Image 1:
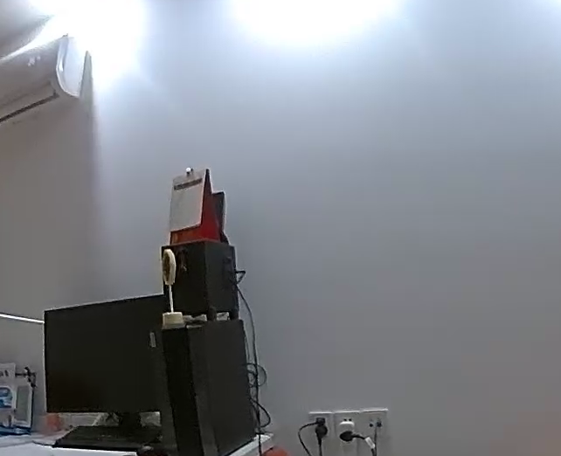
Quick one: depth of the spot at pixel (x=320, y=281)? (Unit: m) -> 1.60 meters
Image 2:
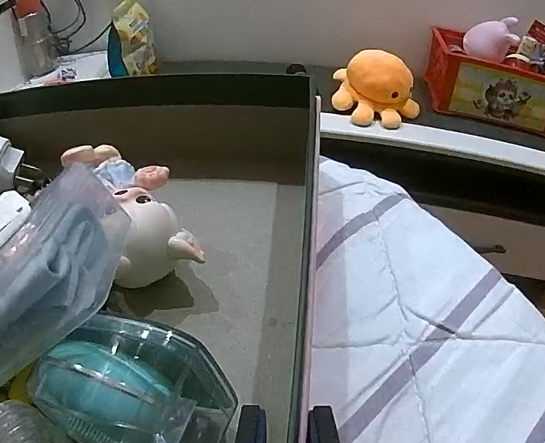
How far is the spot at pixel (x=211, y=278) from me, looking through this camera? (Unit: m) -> 0.20 meters
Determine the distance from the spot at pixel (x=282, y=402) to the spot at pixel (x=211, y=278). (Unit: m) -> 0.07 meters
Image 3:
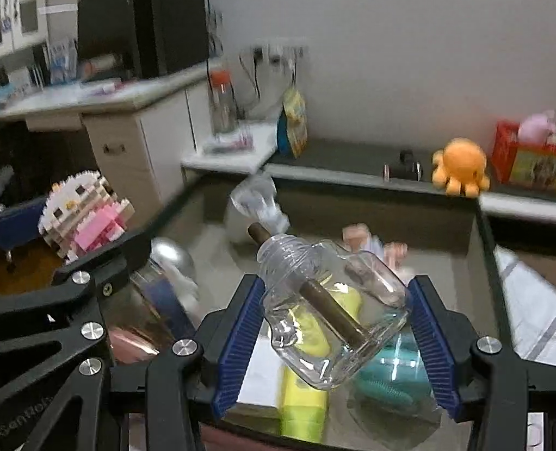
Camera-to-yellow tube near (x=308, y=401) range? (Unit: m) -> 0.17 meters
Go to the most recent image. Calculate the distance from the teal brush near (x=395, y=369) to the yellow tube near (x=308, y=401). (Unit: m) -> 0.05 meters
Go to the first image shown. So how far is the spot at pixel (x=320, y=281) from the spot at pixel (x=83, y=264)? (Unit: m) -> 0.94 meters
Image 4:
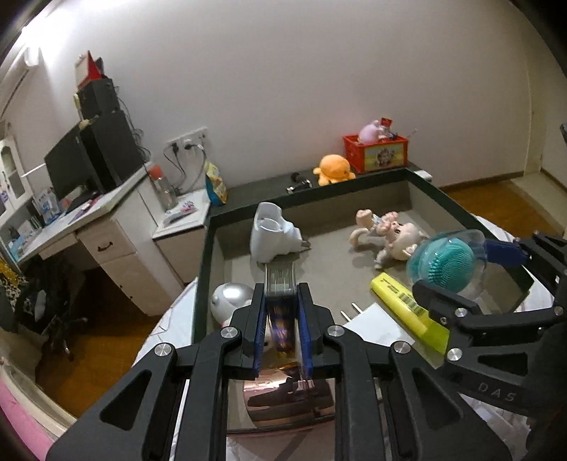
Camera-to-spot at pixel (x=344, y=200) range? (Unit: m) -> 0.27 meters
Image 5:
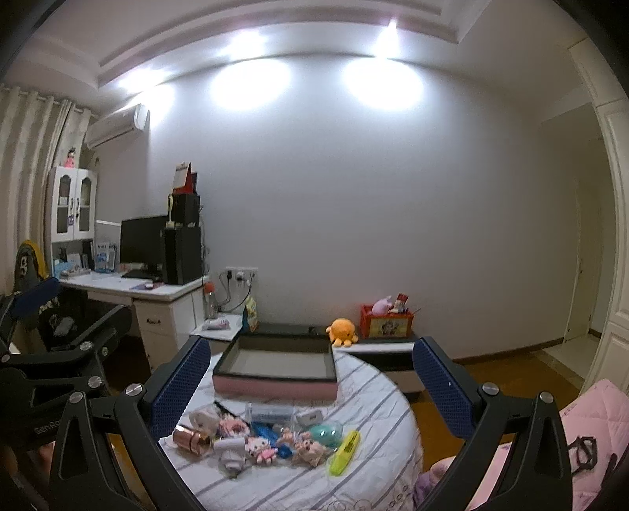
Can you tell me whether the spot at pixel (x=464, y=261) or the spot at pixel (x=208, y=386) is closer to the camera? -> The spot at pixel (x=208, y=386)
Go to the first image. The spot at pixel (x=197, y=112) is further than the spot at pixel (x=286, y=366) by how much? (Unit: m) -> 0.27 meters
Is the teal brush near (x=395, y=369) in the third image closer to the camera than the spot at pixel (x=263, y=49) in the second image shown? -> Yes
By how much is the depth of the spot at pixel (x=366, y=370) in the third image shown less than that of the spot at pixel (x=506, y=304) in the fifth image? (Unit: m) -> 1.41 meters
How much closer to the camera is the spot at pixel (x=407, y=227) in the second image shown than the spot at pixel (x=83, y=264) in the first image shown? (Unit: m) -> 1.73 meters
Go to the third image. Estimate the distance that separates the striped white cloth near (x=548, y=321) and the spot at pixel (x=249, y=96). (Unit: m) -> 1.30 meters
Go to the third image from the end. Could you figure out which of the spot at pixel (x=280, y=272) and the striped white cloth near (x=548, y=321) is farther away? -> The striped white cloth near (x=548, y=321)
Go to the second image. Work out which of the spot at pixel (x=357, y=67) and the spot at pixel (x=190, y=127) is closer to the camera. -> The spot at pixel (x=190, y=127)
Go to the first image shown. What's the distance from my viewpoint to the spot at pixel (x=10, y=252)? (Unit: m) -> 2.12 meters
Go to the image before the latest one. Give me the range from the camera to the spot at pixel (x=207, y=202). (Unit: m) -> 1.06 meters
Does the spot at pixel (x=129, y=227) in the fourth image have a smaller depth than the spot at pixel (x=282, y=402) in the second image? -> No
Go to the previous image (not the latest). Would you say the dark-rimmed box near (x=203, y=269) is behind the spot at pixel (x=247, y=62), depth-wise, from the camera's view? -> No
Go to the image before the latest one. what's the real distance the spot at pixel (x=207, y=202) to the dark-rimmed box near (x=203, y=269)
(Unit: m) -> 0.93 meters
